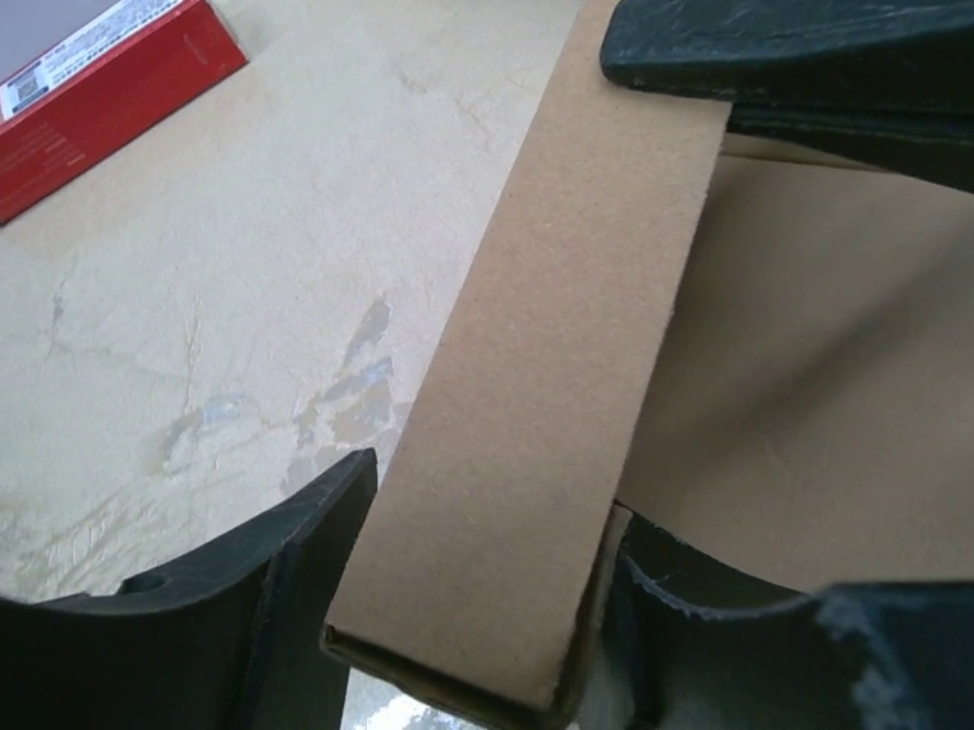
Taken left-right from the claw, the box @ [143, 57] is located 18.5 cm to the left.
The off-center distance of the cardboard @ [467, 574] from the gripper centerline is 0.4 cm to the right.
The approach depth from the fingertips to the box @ [143, 57] is about 26.5 cm.
